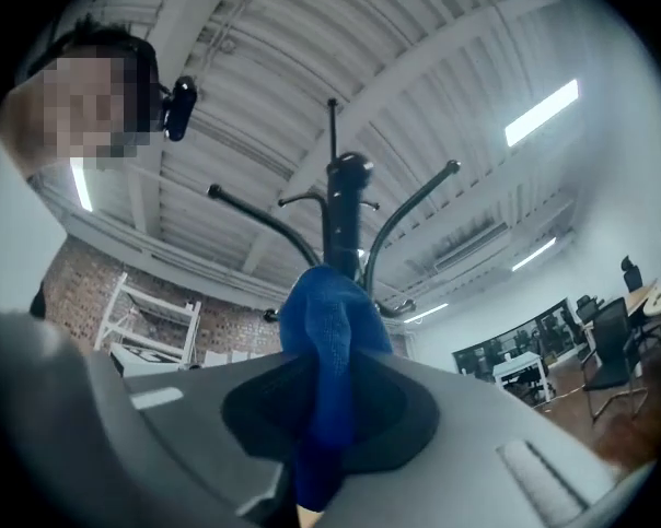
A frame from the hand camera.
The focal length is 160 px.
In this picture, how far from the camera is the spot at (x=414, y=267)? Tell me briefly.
It's 2.97 meters away.
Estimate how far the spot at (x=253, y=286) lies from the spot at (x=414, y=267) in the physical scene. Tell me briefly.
Straight line: 2.88 meters.
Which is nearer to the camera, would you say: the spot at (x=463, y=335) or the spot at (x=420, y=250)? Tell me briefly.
The spot at (x=420, y=250) is the nearer one.
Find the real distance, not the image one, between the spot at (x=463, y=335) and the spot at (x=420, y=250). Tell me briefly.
3.23 meters
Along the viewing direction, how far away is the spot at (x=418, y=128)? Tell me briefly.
I'd estimate 1.19 meters.
